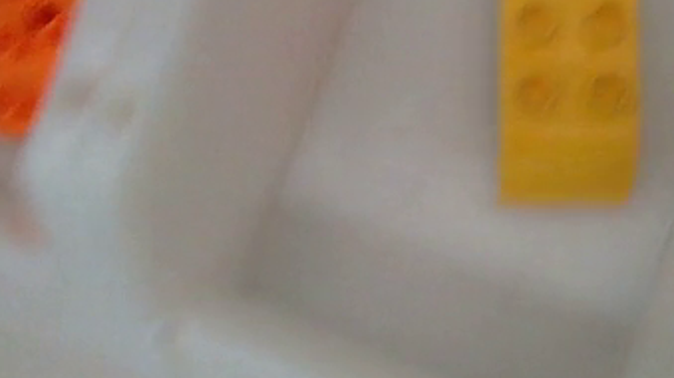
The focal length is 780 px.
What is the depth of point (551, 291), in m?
0.199
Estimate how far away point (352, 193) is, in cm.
20.7
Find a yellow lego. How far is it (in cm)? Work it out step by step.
Location: (571, 8)
Edge pixels: (502, 79), (639, 79)
Apparent size = 639 - 502 = 137 px
Real size ≈ 3.1 cm
Distance = focal length × real size / apparent size = 780 × 3.1 / 137 = 17.6 cm
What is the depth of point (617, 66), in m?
0.178
